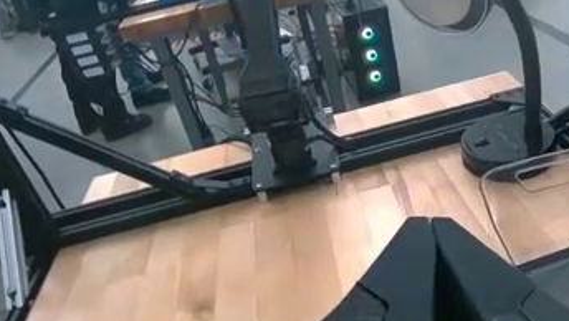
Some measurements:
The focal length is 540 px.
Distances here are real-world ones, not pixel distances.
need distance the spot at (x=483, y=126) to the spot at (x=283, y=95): 11.2 inches
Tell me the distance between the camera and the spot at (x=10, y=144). 30.2 inches
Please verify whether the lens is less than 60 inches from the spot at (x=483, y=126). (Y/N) Y
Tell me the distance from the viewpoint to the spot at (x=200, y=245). 28.6 inches
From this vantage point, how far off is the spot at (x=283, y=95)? 28.4 inches
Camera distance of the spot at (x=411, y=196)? 27.2 inches
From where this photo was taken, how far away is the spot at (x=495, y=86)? 34.4 inches
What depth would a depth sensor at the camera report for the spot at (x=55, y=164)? 33.8 inches
